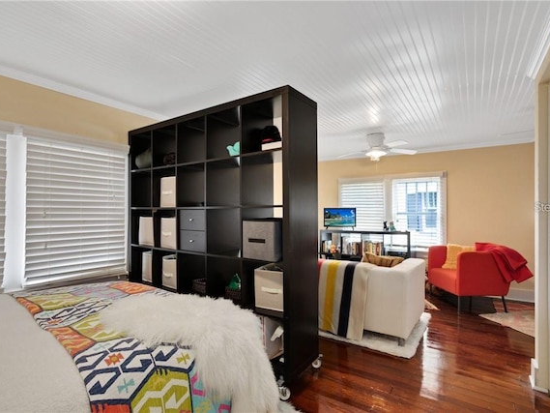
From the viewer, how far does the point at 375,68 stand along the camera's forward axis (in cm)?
231

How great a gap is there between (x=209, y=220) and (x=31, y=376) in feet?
5.70

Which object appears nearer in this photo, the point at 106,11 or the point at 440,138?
the point at 106,11

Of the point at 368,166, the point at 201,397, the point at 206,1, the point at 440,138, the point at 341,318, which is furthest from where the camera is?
the point at 368,166

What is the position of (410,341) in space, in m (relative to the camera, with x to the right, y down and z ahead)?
(1.36, 1.36, 2.92)

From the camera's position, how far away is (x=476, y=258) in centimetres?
375

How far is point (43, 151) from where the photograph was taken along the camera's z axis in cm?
253

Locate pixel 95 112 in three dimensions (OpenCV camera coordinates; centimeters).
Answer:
(-175, -91, 288)

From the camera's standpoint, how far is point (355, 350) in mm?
2787

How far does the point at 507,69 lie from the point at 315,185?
5.83ft

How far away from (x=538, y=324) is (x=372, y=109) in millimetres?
2414

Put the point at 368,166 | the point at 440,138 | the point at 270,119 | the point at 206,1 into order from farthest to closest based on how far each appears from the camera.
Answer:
the point at 368,166
the point at 440,138
the point at 270,119
the point at 206,1

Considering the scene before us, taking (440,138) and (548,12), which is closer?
(548,12)

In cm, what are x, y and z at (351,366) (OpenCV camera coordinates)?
(66, 137, 251)

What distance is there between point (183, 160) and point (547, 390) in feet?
11.3

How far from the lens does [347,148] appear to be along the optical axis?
17.5ft

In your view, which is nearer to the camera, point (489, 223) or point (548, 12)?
point (548, 12)

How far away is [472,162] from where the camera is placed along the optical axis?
4883mm

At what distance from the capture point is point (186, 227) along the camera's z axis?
271cm

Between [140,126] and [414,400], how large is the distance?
11.8 ft

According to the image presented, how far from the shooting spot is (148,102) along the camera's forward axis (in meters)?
3.03

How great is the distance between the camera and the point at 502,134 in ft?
14.0

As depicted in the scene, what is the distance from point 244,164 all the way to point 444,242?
4.35m
